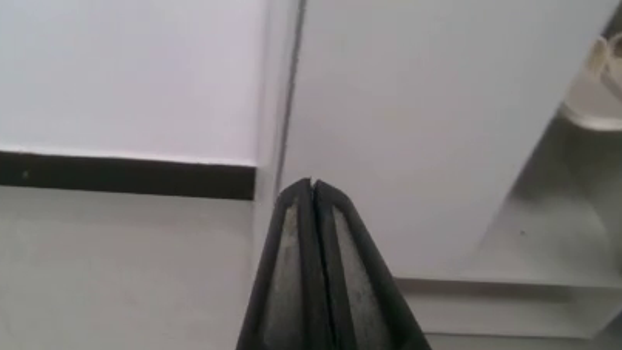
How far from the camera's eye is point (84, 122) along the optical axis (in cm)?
61.9

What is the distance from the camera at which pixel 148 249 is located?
2.058 ft

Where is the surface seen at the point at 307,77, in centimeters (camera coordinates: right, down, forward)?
(-0.4, -6.8, 36.1)

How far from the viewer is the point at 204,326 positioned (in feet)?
1.856

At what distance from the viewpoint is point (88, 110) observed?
23.98 inches

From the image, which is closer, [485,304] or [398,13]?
[398,13]

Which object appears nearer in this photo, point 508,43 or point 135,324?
point 508,43

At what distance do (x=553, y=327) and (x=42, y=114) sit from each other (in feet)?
2.262

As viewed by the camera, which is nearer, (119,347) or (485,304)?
(119,347)

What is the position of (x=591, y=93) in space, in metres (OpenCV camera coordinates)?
(0.248, -0.072, 0.477)

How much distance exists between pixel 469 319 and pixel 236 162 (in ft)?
1.179

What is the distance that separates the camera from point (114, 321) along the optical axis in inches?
21.55

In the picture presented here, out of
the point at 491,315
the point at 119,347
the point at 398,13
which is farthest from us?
the point at 491,315

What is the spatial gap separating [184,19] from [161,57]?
0.054m

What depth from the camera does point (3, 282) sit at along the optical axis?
556 millimetres

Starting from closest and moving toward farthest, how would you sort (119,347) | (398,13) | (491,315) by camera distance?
(398,13), (119,347), (491,315)

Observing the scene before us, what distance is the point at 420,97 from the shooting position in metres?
0.384

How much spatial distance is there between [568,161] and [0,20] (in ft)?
2.283

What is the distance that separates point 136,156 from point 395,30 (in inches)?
16.81

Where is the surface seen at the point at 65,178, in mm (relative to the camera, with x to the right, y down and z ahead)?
(-332, 3, 655)

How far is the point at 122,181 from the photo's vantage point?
2.199ft

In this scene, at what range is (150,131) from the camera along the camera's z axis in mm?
638
